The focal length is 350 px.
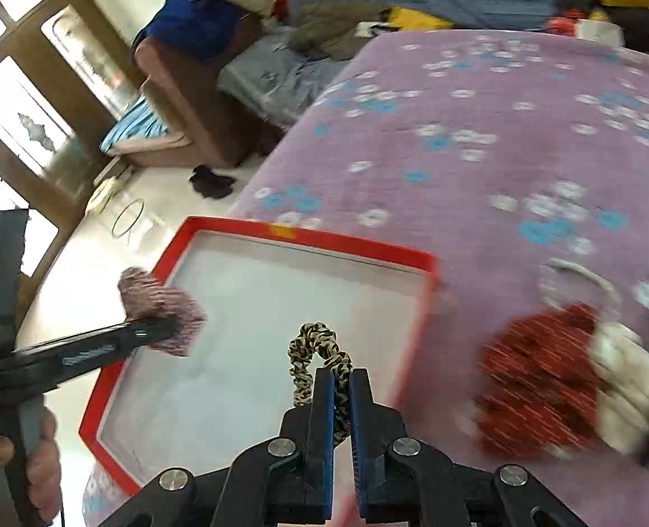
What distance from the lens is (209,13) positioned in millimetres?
1293

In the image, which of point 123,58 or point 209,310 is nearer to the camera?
point 209,310

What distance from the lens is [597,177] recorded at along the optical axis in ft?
0.80

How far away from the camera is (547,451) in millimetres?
157

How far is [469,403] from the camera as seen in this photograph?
0.20 metres

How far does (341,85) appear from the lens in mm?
465

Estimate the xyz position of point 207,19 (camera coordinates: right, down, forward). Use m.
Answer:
(-0.566, -1.187, 1.298)

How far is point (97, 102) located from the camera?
2565 mm

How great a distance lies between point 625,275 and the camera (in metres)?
0.19

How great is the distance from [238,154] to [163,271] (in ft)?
5.57

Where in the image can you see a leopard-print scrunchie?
(316, 350)

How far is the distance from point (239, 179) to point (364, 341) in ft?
5.78

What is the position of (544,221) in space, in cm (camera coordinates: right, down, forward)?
(18.0, -3.8, 24.3)

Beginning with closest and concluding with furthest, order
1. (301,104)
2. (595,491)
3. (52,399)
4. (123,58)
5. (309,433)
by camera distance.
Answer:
(309,433), (595,491), (301,104), (52,399), (123,58)

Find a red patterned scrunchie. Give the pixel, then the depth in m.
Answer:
(538, 383), 0.152 m

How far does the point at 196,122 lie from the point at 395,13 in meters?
1.10

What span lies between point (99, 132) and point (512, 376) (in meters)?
3.70

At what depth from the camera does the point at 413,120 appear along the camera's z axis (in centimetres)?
37.0

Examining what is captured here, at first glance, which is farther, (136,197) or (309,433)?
(136,197)
